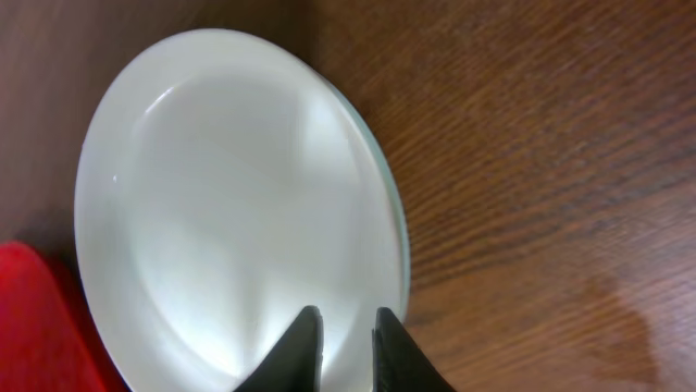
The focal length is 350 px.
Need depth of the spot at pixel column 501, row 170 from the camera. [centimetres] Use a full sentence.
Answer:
The spot at pixel column 501, row 170 sits 13.4 centimetres from the camera.
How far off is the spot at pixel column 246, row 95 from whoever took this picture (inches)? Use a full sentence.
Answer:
From the lens, the spot at pixel column 246, row 95 is about 5.9 inches away.
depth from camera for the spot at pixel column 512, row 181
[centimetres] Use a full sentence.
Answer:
Relative to the camera, the spot at pixel column 512, row 181 sits at a depth of 13.2 centimetres.
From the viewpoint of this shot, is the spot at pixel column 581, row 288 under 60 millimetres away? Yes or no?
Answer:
No
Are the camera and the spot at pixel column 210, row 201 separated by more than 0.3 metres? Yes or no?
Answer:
No
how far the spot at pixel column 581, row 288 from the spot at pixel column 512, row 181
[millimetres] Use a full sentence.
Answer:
The estimated distance from the spot at pixel column 512, row 181 to the spot at pixel column 581, row 288 is 45 millimetres.
